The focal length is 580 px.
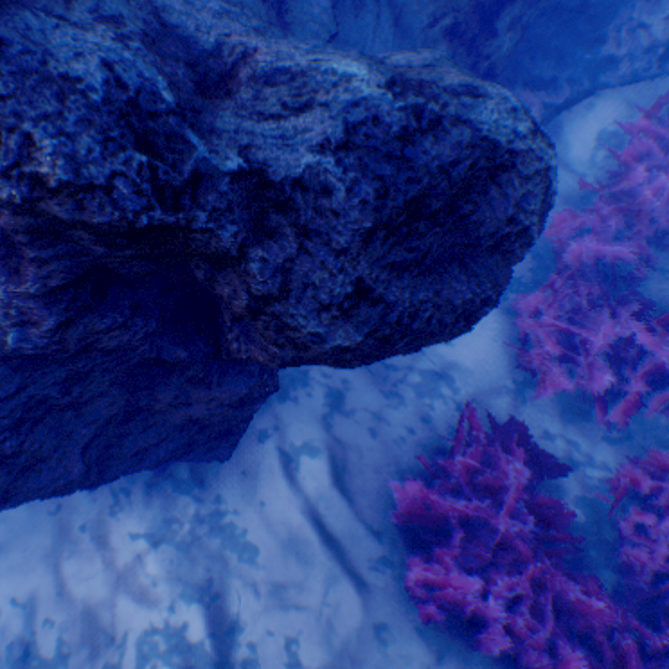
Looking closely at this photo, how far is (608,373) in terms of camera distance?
21.4 ft

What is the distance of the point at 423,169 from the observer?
324 cm

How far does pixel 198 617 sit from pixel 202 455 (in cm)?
133

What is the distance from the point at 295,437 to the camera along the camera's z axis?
5.89 m

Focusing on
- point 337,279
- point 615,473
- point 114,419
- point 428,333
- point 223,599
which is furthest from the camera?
point 615,473

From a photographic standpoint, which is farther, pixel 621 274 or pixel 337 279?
pixel 621 274

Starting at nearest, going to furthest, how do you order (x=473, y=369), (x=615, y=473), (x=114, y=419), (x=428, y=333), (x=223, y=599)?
1. (x=428, y=333)
2. (x=114, y=419)
3. (x=223, y=599)
4. (x=615, y=473)
5. (x=473, y=369)

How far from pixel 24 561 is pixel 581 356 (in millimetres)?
6078

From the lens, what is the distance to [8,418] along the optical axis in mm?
3738

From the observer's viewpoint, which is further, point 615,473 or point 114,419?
point 615,473

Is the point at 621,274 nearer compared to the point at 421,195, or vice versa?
the point at 421,195

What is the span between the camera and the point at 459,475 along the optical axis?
18.6ft

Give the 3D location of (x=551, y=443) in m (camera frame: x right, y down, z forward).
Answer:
(2.17, 1.09, 6.48)

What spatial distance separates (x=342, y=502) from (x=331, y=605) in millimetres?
899

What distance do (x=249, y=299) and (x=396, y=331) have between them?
0.91 metres

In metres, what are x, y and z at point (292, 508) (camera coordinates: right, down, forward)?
(-0.44, 1.61, 5.52)

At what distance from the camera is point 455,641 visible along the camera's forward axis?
512 centimetres

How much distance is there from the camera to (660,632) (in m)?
5.22

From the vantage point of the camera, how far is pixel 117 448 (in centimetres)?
468

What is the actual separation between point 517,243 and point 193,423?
9.56 feet

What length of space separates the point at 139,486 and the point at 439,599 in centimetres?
288

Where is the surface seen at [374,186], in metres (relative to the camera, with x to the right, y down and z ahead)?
(0.20, -0.81, 3.13)

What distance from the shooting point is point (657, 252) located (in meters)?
7.40
